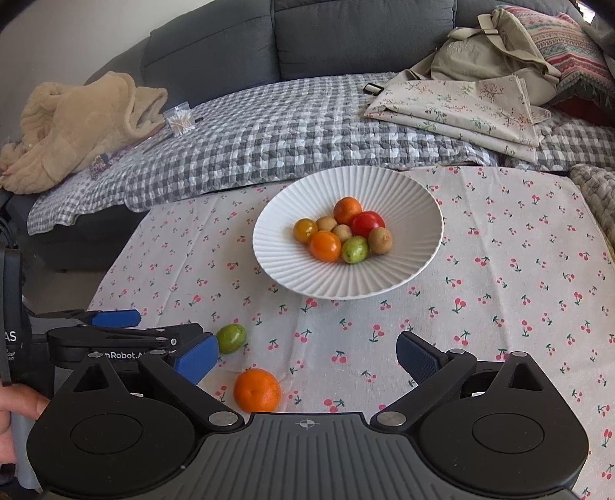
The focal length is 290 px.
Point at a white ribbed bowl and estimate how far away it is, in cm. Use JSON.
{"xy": [411, 214], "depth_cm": 31.5}
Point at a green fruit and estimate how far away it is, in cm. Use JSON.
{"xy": [355, 249], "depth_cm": 29.8}
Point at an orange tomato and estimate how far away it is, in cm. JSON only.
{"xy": [325, 245], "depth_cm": 30.7}
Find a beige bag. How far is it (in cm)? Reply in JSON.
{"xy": [487, 58], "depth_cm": 43.6}
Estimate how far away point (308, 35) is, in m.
0.678
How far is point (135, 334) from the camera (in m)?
0.170
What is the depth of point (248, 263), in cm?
36.6
